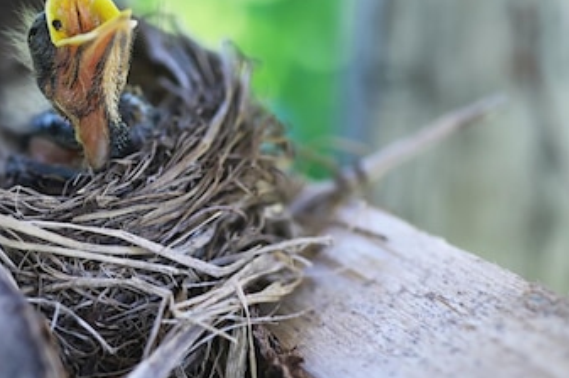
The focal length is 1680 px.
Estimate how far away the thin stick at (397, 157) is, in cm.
44.8
